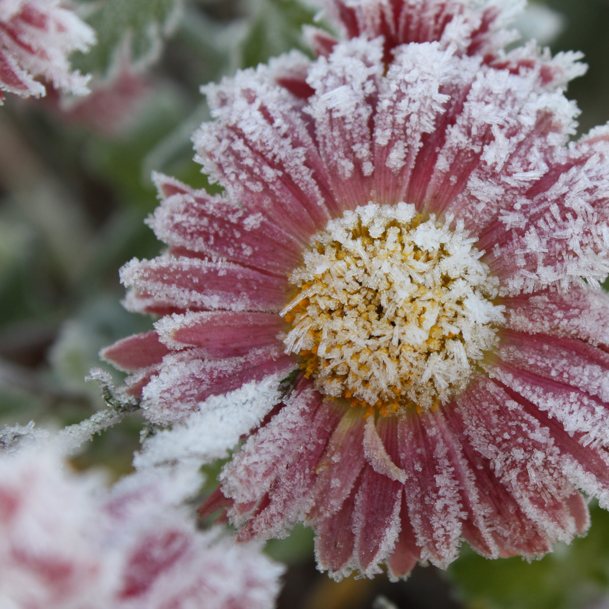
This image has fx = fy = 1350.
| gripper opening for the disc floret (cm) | 2 |
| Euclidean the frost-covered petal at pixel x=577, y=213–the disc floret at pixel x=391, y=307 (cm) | 2 |
